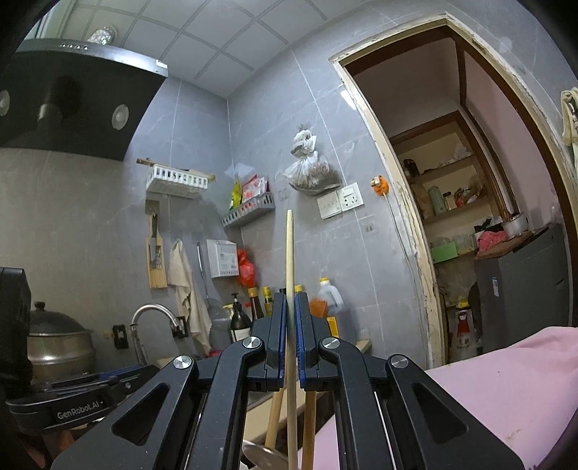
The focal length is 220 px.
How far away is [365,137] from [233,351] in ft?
2.784

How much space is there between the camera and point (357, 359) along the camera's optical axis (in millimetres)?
72

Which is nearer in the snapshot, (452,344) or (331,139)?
(331,139)

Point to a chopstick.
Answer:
(289, 253)

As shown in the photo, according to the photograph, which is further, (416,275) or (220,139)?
(220,139)

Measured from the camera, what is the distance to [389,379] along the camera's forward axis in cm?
6.1

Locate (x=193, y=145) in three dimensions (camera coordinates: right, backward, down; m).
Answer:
(-0.488, -1.012, -0.498)

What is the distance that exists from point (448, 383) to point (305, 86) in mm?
1225

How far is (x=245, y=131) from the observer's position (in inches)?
45.61

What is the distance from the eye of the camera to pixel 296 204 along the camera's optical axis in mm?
912

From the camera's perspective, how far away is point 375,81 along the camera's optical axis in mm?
1367

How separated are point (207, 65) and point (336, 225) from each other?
1.259 m

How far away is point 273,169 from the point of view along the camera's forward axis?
1.005 m

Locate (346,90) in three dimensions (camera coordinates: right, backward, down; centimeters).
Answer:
(25.9, -77.9, -65.2)

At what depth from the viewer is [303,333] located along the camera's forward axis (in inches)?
3.55

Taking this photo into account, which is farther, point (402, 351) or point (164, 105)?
point (164, 105)

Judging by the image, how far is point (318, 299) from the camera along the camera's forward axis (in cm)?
74.5

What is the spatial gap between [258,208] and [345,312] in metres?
0.539
